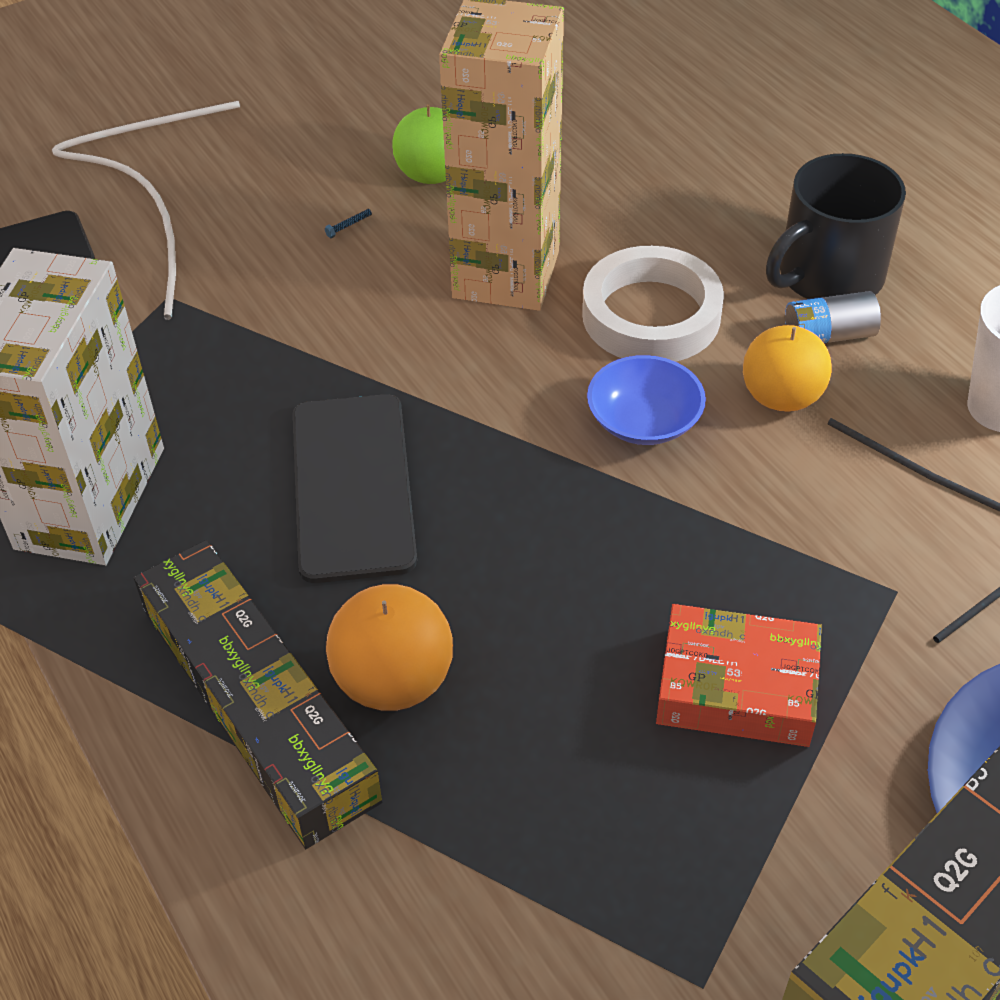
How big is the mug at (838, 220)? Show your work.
Real span: about 10.9 cm
Edges: (820, 297), (854, 154)
Span in pixels = sqrt((854 - 820)^2 + (297 - 154)^2) = 147 px
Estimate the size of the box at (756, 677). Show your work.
Real span: about 8.9 cm
Edges: (664, 664), (817, 686)
Span in pixels = sqrt((817 - 664)^2 + (686 - 664)^2) = 155 px
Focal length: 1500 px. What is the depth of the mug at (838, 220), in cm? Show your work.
Distance = focal length * real span / span in pixels = 1500 * 10.9 / 147 = 111.2 cm
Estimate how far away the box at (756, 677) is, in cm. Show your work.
Distance = focal length * real span / span in pixels = 1500 * 8.9 / 155 = 86.1 cm
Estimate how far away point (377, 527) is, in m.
0.977
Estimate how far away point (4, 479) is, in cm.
92.2
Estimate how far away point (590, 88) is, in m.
1.306
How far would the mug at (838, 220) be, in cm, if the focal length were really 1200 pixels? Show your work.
Distance = focal length * real span / span in pixels = 1200 * 10.9 / 147 = 89.0 cm
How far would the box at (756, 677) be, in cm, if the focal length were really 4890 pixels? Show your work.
Distance = focal length * real span / span in pixels = 4890 * 8.9 / 155 = 280.8 cm
